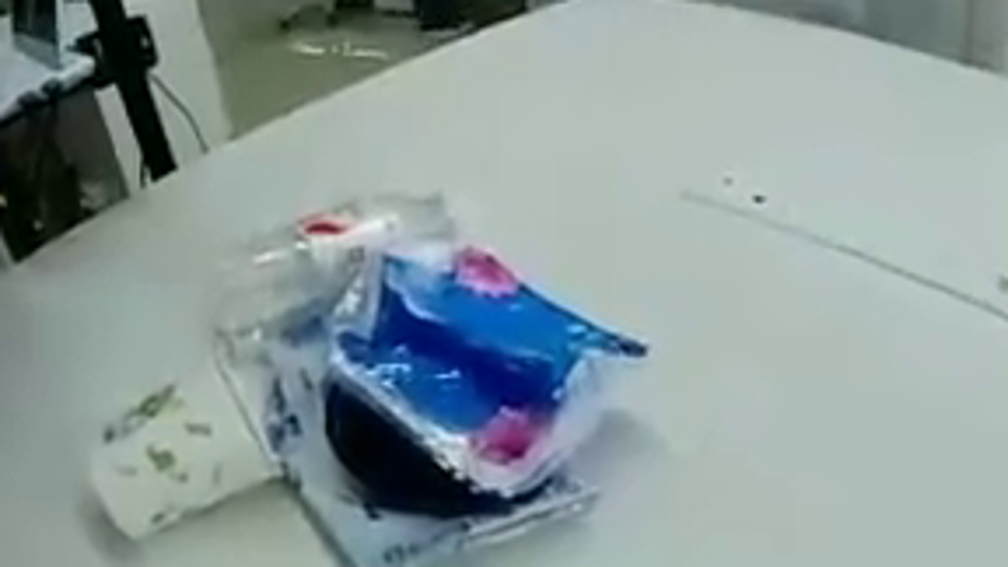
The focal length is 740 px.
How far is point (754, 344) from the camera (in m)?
0.38
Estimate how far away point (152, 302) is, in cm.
51.8
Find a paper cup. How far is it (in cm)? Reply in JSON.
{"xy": [183, 453], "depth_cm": 31.9}
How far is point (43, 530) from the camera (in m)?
0.36
